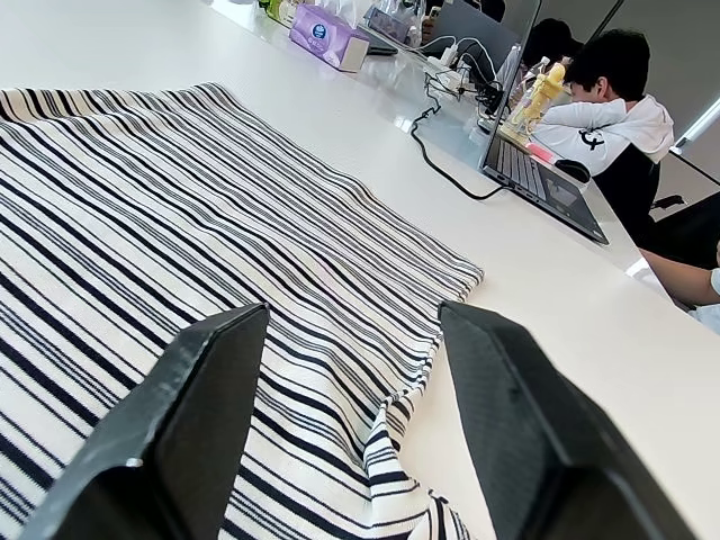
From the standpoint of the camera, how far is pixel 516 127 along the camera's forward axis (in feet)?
3.14

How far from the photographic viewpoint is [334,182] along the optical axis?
1.050 ft

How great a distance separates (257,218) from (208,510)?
19.5cm

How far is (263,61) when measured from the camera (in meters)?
0.49

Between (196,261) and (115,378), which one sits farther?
(196,261)

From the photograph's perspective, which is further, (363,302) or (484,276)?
(484,276)

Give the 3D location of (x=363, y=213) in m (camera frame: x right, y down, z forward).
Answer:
(0.004, -0.068, 0.307)

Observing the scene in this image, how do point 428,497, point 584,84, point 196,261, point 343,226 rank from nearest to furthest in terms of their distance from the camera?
point 428,497 < point 196,261 < point 343,226 < point 584,84

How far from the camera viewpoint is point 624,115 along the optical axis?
1142 millimetres

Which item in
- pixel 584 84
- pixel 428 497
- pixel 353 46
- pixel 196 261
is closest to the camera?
pixel 428 497

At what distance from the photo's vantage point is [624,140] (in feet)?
3.74

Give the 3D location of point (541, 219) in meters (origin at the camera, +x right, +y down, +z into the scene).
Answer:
(0.288, -0.109, 0.540)

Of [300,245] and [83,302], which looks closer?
[83,302]

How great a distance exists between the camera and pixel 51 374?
4.76 inches

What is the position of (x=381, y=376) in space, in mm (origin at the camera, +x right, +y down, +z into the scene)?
(12, 47, 183)

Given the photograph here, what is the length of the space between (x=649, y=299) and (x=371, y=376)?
521 millimetres

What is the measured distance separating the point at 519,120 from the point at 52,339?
1.10 m

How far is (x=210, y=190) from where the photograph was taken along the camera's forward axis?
0.769 ft

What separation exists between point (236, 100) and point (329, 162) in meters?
0.11

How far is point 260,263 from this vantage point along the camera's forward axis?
0.20 metres

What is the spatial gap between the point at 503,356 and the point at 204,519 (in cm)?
6.4

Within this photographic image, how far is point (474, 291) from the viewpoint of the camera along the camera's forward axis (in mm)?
297

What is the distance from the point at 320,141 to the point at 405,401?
30.5cm
